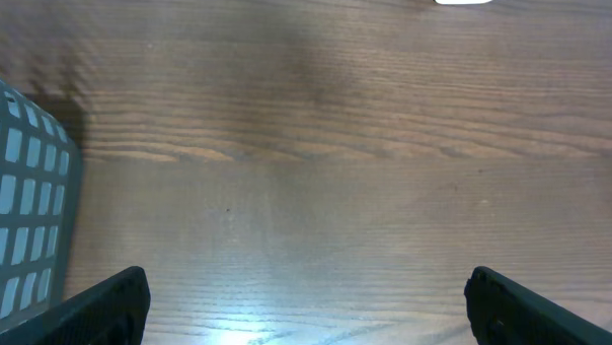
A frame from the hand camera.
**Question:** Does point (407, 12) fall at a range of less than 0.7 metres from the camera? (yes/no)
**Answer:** Yes.

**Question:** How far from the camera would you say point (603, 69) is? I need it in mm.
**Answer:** 431

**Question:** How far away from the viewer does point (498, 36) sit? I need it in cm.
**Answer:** 42

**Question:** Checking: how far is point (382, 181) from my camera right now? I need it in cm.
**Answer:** 38

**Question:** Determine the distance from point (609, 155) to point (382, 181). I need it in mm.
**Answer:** 297

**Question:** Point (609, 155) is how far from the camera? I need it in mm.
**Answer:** 411

